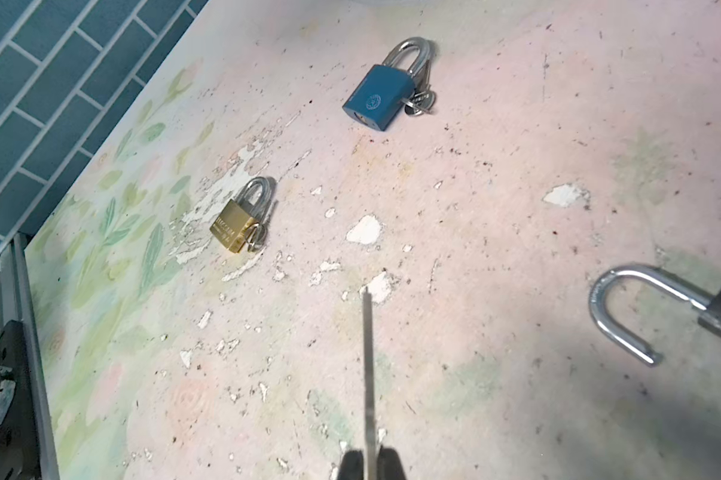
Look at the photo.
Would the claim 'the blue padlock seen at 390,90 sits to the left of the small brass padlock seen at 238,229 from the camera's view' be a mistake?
yes
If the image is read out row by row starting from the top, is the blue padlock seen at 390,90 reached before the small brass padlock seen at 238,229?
yes
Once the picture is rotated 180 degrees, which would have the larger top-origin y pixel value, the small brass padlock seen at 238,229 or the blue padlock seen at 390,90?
the blue padlock
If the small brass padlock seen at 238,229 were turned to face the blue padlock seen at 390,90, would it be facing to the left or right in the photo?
right
